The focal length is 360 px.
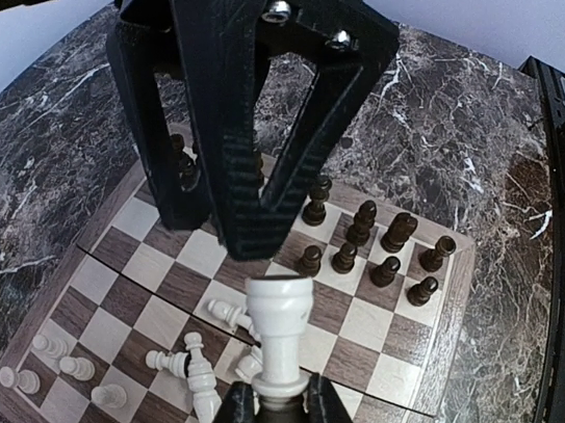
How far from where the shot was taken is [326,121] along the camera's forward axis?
9.5 cm

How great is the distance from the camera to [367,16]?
0.276ft

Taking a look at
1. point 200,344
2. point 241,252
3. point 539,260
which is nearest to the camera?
point 241,252

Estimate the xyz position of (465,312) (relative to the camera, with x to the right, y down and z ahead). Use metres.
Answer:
(0.148, 0.081, 0.255)

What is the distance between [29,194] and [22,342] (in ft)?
0.52

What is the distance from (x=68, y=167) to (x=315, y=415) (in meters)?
0.34

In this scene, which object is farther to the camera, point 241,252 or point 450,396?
point 450,396

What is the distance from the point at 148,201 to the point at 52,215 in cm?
11.0

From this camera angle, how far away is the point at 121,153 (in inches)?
12.68

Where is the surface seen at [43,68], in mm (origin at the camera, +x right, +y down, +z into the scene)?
(-339, -203, 400)

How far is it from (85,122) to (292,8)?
353 millimetres

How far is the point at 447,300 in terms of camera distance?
0.23 m

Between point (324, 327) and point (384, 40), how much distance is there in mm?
181

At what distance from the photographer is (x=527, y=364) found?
23.0cm

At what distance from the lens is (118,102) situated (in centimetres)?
36.0

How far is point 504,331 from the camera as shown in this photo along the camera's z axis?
0.807ft

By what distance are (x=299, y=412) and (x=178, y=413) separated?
0.478 ft

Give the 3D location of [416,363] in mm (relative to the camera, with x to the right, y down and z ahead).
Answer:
(89, 100, 211)

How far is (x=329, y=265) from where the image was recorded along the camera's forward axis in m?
0.25

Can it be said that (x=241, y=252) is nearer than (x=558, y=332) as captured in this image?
Yes

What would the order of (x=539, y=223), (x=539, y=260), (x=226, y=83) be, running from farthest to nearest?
(x=539, y=223)
(x=539, y=260)
(x=226, y=83)

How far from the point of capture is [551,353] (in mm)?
233
